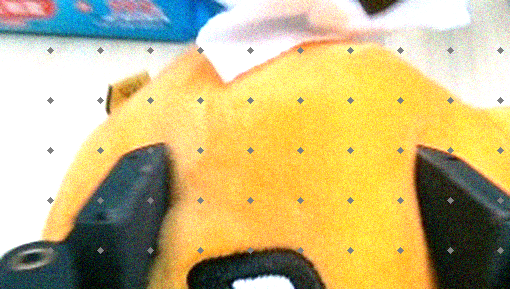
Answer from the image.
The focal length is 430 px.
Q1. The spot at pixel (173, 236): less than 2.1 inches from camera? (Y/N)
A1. N.

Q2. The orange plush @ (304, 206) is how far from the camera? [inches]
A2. Roughly 3.2 inches.

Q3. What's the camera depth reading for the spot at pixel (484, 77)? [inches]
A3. Roughly 8.7 inches.

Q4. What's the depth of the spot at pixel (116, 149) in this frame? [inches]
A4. Roughly 3.9 inches.

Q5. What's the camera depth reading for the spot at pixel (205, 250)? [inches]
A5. Roughly 3.2 inches.

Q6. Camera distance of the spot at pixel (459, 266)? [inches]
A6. Roughly 3.0 inches.

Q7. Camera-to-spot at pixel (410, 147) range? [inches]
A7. Roughly 3.7 inches.

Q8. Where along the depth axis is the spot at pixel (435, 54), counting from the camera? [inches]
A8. Roughly 9.1 inches.

